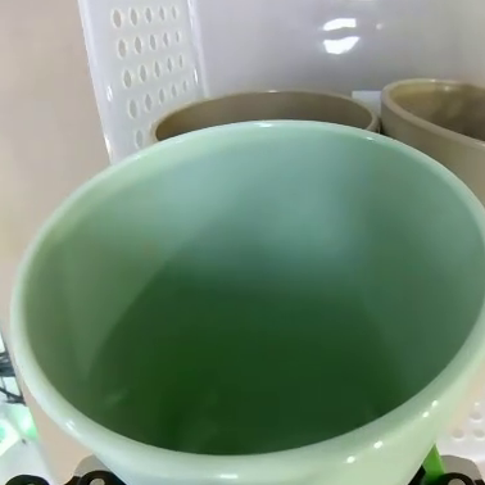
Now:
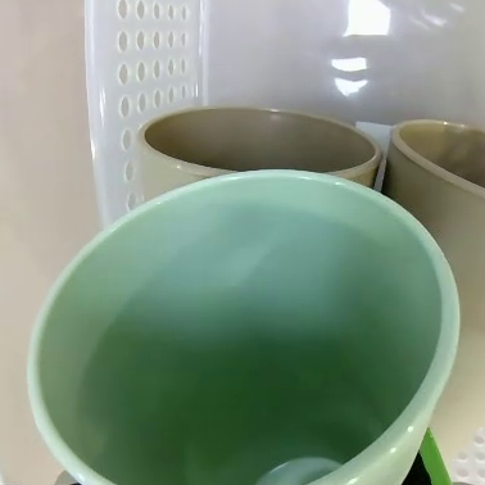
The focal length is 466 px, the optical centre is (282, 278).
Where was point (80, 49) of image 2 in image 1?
[78, 56]
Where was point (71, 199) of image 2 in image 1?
hidden
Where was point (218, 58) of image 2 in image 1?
[213, 46]
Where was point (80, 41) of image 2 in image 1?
[77, 49]
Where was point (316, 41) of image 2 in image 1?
[303, 18]
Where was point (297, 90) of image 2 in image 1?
[292, 67]
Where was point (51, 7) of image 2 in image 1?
[44, 20]
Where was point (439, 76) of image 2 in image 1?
[426, 36]
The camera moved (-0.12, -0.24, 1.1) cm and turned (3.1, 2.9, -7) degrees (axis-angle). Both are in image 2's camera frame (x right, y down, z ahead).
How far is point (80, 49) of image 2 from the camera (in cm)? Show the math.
In image 1: (78, 56)
Lens distortion: too large to triangulate
Depth by eye: about 22.7 cm
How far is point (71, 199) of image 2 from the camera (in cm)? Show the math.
In image 1: hidden, so can't triangulate
Depth by eye: about 25.8 cm
